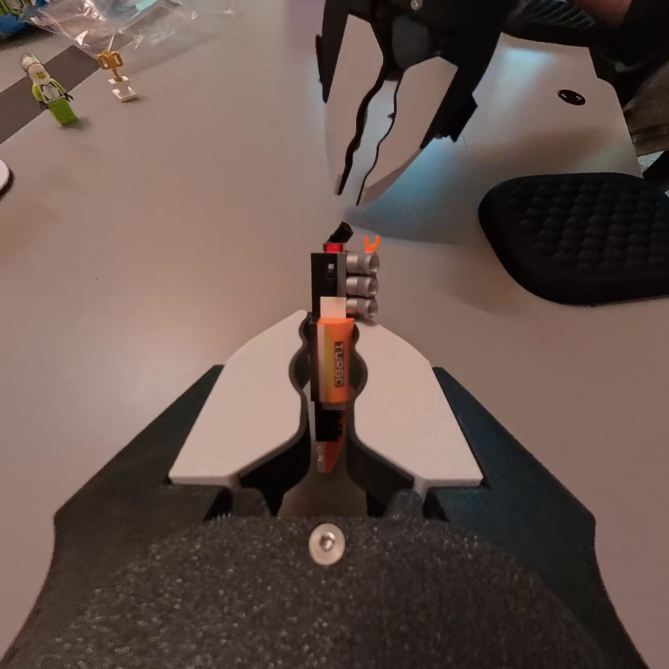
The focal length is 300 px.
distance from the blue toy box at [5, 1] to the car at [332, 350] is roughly 19.6 inches
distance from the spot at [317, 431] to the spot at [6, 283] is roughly 8.7 inches
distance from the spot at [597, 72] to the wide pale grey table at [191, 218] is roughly 24.0 inches
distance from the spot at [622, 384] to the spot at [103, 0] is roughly 24.2 inches
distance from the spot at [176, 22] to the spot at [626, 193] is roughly 20.1 inches
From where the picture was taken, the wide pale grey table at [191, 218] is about 9.1 inches away.
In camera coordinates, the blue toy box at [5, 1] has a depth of 11.6 inches.
